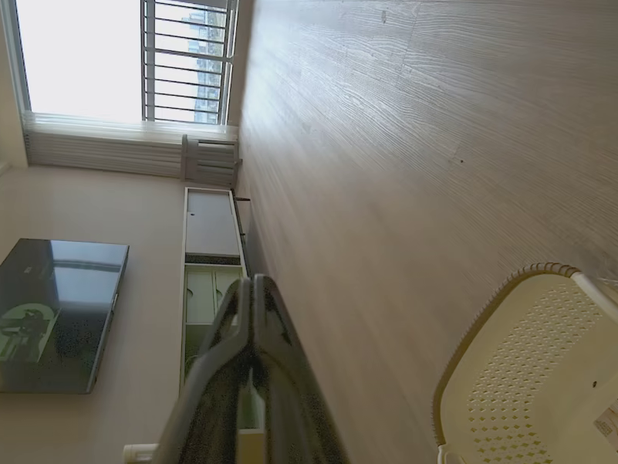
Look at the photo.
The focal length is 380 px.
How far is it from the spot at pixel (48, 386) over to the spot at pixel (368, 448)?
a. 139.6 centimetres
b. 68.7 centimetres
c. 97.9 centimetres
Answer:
a.
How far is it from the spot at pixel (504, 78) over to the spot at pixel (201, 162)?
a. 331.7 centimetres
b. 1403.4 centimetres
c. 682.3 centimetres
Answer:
a.
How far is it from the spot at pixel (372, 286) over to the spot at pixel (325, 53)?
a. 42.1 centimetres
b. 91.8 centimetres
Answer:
b.
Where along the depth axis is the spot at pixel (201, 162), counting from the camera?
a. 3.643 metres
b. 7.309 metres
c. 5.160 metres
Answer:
a.
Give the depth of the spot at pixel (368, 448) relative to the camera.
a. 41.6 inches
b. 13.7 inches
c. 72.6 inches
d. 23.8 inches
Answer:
a.
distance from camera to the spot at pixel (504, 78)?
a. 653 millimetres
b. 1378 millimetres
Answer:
a.
